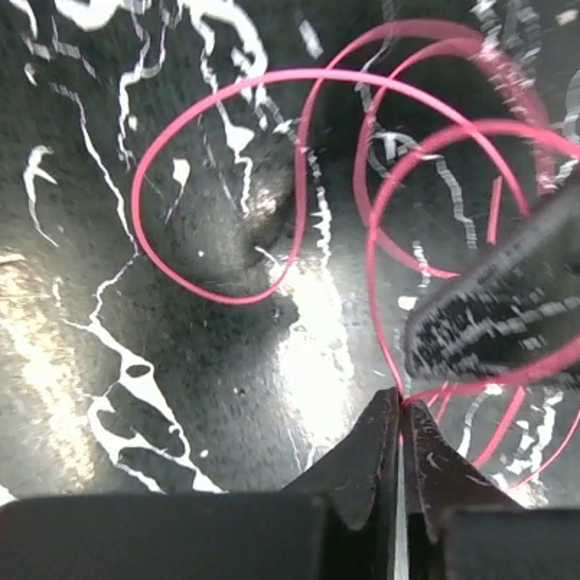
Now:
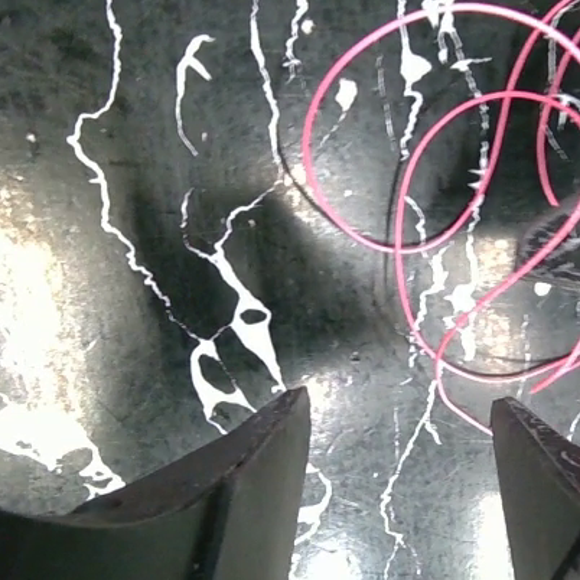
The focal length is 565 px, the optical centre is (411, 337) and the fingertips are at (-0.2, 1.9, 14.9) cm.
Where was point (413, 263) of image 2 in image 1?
[275, 302]
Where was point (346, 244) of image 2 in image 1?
[210, 297]
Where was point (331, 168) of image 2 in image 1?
[181, 235]
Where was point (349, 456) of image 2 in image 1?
[255, 476]
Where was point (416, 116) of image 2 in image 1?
[249, 177]
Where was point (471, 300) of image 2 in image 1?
[340, 326]
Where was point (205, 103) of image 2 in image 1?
[55, 202]
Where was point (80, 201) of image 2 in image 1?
out of view
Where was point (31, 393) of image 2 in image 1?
out of view
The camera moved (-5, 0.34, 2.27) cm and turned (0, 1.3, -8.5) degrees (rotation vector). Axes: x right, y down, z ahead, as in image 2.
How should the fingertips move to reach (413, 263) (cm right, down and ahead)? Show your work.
Same point in image 1: (275, 302)
Lens distortion: small
Without the rotation = (275, 302) rotated by (0, -1.3, 8.5) degrees = (268, 281)
Shift in x = 268 − 413 = -145 px
Pixels from centre = 268 − 411 = -143 px
Depth = (focal length × move right − pixels from centre × move ahead) ÷ shift = (565 × (-5) − (-143) × 2.27) ÷ (-145) = (-2825 − (-324.61)) ÷ (-145) = -2500.39 ÷ (-145) = 17.2 cm
Right of the camera = (x − centre x) × depth ÷ focal length = (413 − 411) × 17.2 ÷ 565 = 0.1 cm
Down from the camera = (y − centre y) × depth ÷ focal length = (263 − 337) × 17.2 ÷ 565 = -2.3 cm
From the fingertips = (right, down, depth) − fingertips = (0.1, -2.3, 17.2) − (-0.2, 1.9, 14.9) = (0.3, -4.2, 2.3) cm
Between the fingers? no
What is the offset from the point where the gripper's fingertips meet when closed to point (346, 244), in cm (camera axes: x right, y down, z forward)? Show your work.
Same point in image 1: (210, 297)
Lens distortion: small
Without the rotation = (210, 297) rotated by (0, -1.3, 8.5) degrees = (204, 266)
Shift in x = 204 − 346 = -142 px
Pixels from centre = 204 − 411 = -207 px
Depth = (focal length × move right − pixels from centre × move ahead) ÷ shift = (565 × (-5) − (-207) × 2.27) ÷ (-142) = (-2825 − (-469.89)) ÷ (-142) = -2355.11 ÷ (-142) = 16.6 cm
Right of the camera = (x − centre x) × depth ÷ focal length = (346 − 411) × 16.6 ÷ 565 = -1.9 cm
Down from the camera = (y − centre y) × depth ÷ focal length = (244 − 337) × 16.6 ÷ 565 = -2.7 cm
From the fingertips = (right, down, depth) − fingertips = (-1.9, -2.7, 16.6) − (-0.2, 1.9, 14.9) = (-1.7, -4.6, 1.7) cm
Between the fingers? no
